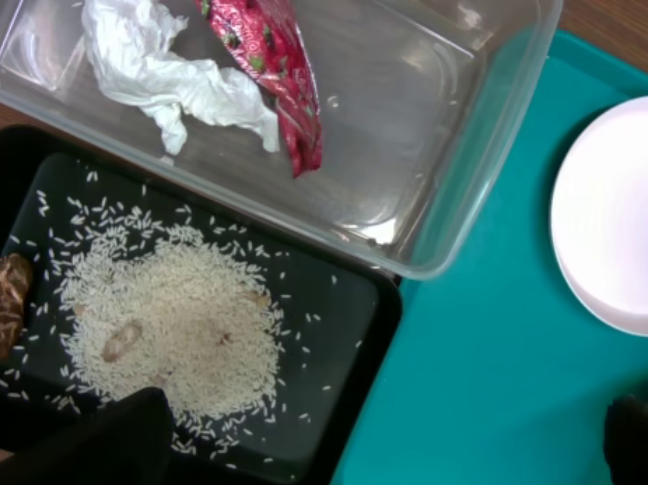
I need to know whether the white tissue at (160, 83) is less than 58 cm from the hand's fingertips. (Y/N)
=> Y.
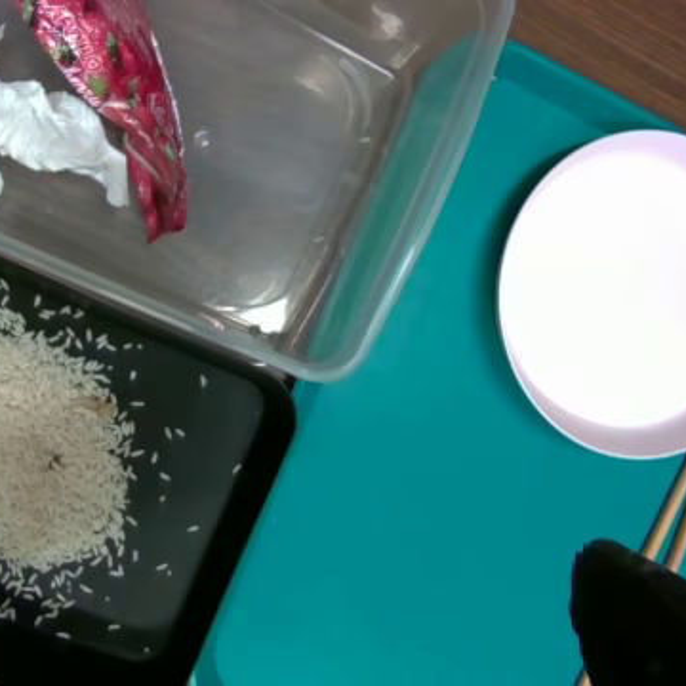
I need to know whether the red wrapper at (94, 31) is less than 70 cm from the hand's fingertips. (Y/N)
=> Y.
